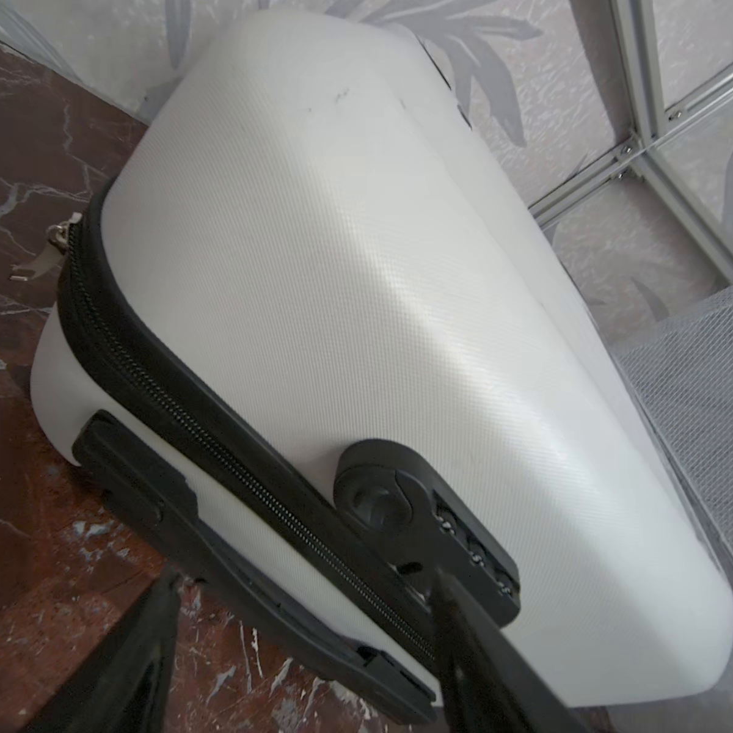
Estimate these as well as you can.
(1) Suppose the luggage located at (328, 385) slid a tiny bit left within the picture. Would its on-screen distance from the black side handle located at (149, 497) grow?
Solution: no
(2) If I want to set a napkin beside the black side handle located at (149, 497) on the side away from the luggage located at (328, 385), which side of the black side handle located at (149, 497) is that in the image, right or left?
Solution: left
